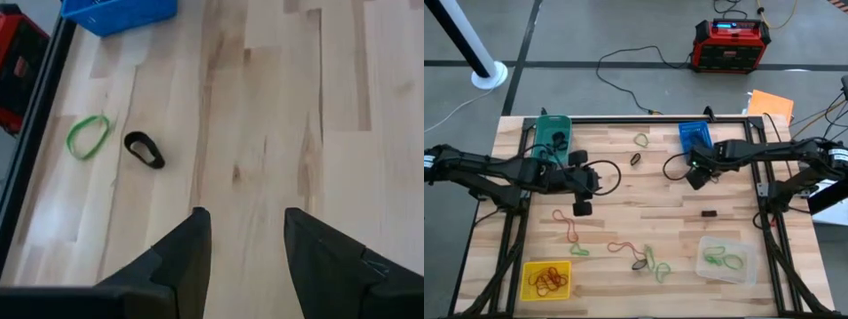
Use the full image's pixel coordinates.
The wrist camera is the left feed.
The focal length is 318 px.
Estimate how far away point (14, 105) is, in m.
1.464
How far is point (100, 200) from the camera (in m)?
0.361
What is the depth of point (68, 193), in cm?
37.9
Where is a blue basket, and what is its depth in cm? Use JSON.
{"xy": [121, 6], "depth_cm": 39.4}
